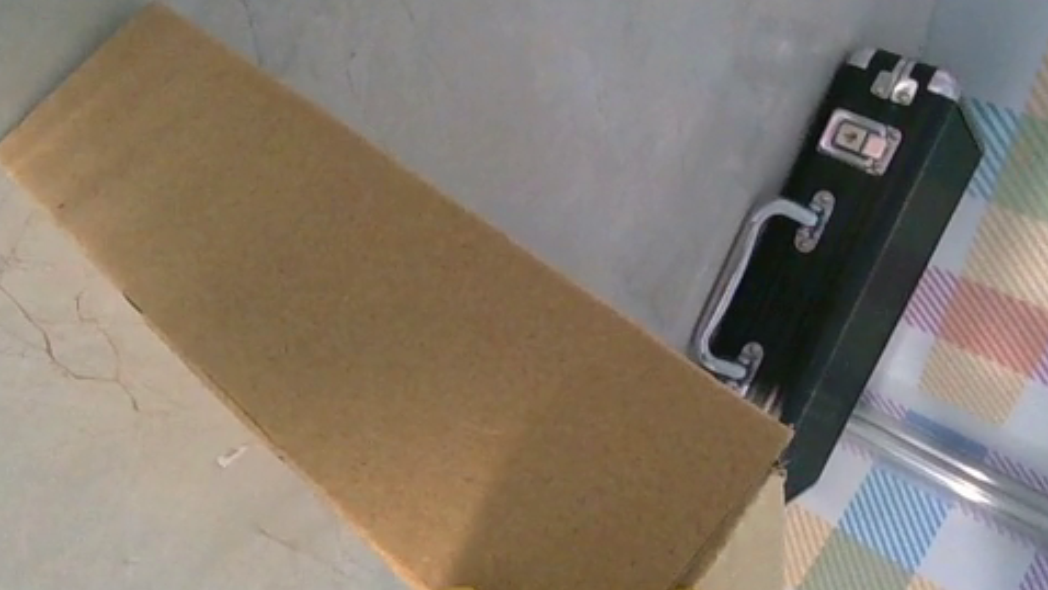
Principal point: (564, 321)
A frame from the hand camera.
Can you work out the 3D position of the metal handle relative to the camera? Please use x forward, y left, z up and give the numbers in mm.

(477, -135, 57)

